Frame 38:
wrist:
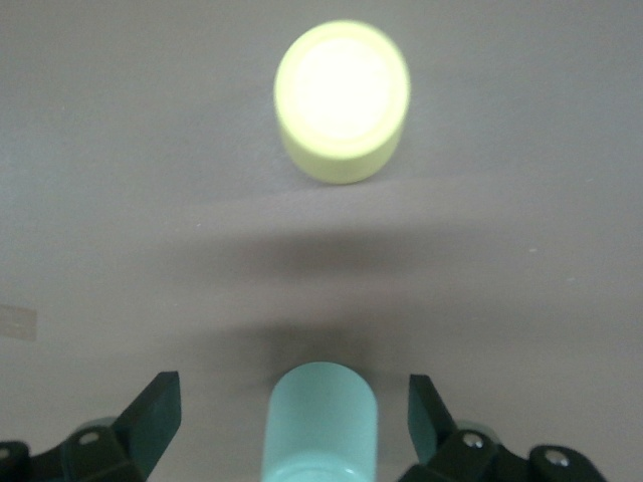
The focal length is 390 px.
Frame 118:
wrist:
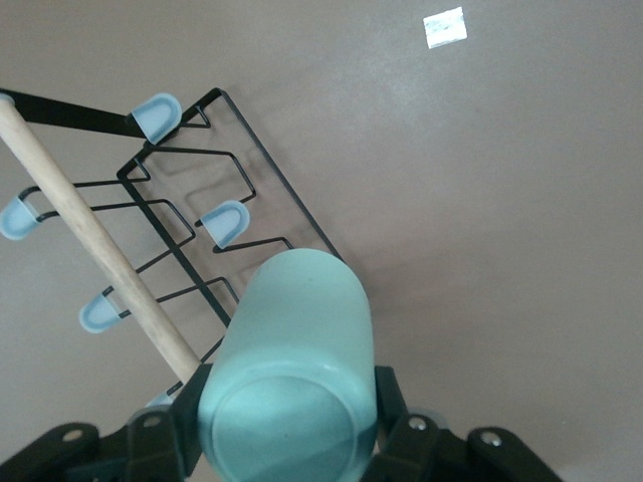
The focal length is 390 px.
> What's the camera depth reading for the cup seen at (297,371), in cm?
About 11.5 cm.
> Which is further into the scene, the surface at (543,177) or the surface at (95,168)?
The surface at (95,168).
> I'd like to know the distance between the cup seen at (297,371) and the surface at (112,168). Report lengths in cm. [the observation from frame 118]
About 34.6 cm.
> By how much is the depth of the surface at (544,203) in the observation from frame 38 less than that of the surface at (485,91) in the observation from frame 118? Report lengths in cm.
6.8 cm.
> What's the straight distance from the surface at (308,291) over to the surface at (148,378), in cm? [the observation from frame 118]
About 34.4 cm.
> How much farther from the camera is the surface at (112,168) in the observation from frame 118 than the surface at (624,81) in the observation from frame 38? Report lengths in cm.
14.3 cm.
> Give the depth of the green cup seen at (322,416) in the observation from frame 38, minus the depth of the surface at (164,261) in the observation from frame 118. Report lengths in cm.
-17.3 cm.
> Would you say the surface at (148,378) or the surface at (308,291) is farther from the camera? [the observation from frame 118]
The surface at (148,378).
